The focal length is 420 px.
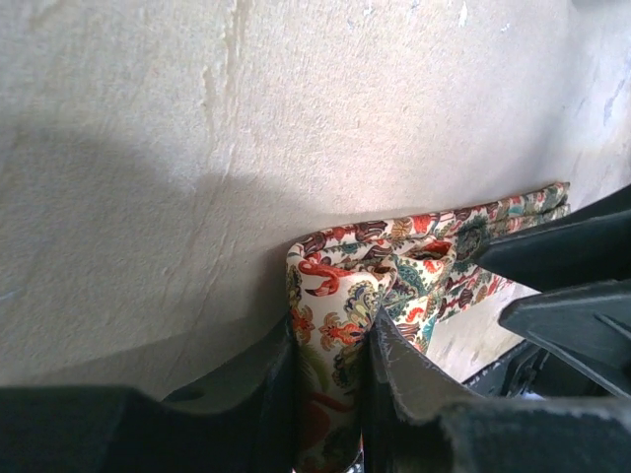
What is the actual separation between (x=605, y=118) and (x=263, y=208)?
356mm

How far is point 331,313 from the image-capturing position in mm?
107

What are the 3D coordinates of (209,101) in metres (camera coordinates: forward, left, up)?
(0.102, 0.024, 0.032)

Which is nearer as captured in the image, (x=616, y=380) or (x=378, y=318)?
(x=378, y=318)

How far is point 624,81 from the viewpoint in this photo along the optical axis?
1.115ft

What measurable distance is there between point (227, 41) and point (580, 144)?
0.319 meters

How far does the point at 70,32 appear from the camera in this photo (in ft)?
0.263

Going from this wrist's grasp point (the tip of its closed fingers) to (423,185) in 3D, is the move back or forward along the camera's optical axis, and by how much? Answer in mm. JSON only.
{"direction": "forward", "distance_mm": 32}

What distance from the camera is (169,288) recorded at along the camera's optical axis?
115 millimetres

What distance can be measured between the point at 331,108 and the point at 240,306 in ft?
0.219

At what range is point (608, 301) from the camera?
0.143 metres

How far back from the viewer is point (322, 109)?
0.126 meters

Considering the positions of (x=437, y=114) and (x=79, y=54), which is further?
(x=437, y=114)

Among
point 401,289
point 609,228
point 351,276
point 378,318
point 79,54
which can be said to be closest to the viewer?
point 79,54

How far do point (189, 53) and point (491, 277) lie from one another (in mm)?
220

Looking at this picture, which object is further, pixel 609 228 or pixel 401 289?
pixel 609 228

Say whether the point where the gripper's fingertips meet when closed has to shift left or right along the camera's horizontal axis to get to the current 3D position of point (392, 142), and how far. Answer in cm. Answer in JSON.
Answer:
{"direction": "right", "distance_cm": 2.0}

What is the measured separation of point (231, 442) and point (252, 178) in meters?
0.074

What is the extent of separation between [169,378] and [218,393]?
0.057 m

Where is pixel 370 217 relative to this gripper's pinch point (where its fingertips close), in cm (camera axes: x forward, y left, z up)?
(1.5, -1.3, 3.4)

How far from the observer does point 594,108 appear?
1.009ft

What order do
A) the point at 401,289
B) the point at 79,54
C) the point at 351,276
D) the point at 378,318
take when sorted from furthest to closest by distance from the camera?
the point at 401,289
the point at 378,318
the point at 351,276
the point at 79,54

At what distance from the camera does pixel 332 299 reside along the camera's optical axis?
4.16 inches

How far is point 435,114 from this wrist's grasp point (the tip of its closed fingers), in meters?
0.086

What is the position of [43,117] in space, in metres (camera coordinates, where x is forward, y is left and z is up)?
(0.083, 0.049, 0.022)

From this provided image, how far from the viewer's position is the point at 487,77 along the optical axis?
18.2 cm

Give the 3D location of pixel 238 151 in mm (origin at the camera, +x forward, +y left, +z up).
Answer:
(112, 20, 22)
